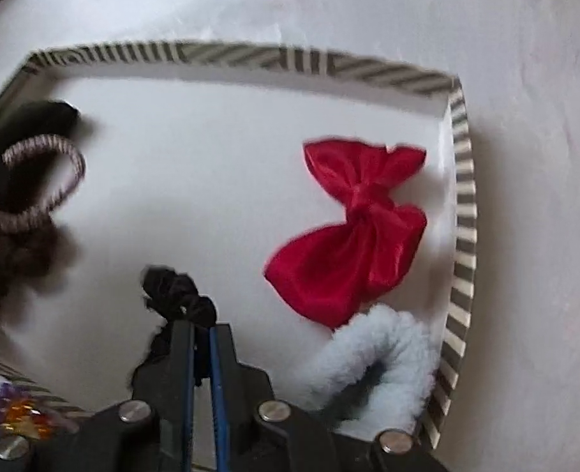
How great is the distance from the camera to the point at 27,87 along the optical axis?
25.3 centimetres

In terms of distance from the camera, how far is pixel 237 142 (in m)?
0.230

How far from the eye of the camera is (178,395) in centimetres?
8.3

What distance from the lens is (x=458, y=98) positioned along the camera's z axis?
200 millimetres

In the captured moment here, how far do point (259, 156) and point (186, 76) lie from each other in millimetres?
91

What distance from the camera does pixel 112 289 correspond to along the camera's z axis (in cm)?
19.1

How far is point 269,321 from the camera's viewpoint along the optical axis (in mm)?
182

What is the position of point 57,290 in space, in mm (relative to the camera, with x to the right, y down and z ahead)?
(-129, 32, 190)

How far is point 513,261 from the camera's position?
0.191 metres

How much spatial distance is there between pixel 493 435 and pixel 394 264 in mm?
102

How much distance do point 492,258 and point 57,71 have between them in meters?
0.346

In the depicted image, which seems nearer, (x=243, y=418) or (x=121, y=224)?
(x=243, y=418)

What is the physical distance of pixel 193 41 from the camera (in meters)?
0.226

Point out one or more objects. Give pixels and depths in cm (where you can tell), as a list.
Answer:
- braided hair tie [50,181]
- pale blue fluffy scrunchie [385,353]: 13.0 cm
- black scrunchie [174,292]: 14.5 cm
- red bow [359,232]: 18.1 cm

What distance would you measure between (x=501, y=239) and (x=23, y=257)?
26.7 cm

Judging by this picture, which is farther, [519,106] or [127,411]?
[519,106]

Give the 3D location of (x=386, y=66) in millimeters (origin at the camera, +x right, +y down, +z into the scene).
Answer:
(62, -98, 211)
